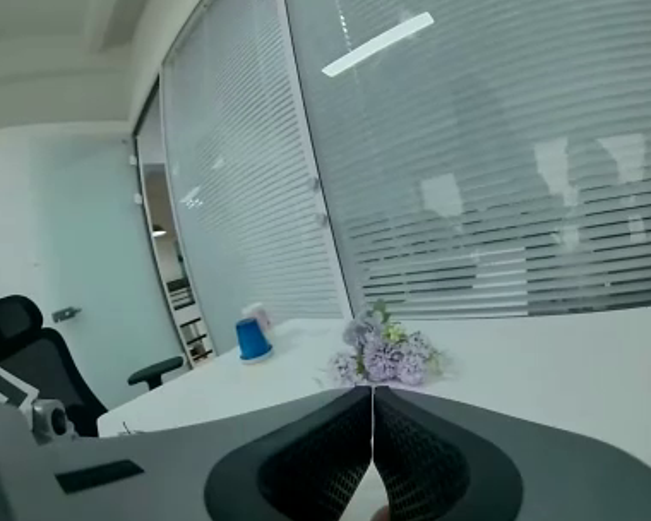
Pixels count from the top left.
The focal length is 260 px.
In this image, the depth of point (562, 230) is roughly 33.0 centimetres.
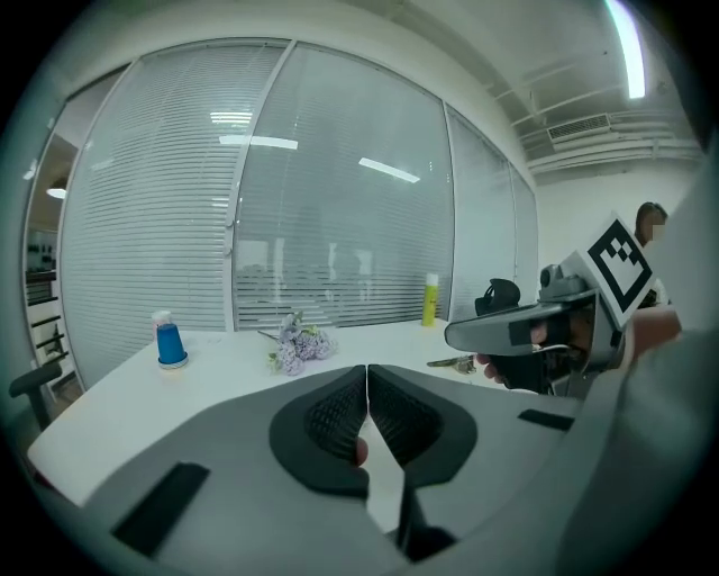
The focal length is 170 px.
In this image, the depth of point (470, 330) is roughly 13.0 centimetres.
